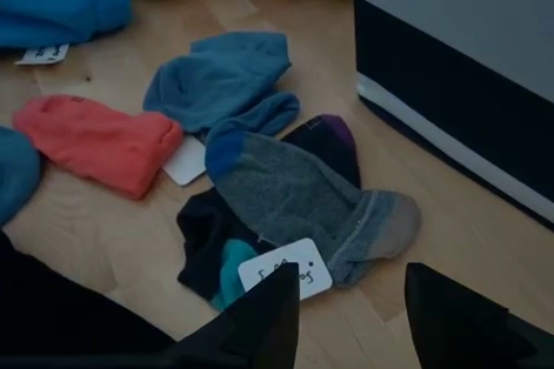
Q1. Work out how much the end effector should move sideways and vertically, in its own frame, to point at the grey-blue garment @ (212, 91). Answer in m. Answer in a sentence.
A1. It's 0.09 m to the left and 0.04 m up.

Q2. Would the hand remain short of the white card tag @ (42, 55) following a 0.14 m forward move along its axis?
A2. Yes.

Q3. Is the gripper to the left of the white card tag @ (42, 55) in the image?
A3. No.

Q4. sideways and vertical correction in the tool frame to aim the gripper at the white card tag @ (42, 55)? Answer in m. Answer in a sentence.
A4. The in-plane displacement from the gripper axis to the white card tag @ (42, 55) amounts to 0.26 m to the left and 0.07 m up.

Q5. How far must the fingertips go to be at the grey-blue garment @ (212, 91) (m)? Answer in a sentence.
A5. It measures 0.25 m.

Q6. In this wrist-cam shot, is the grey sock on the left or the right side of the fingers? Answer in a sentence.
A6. Pretty sure it's left.

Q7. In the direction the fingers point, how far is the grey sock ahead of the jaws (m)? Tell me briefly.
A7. 0.15 m ahead.

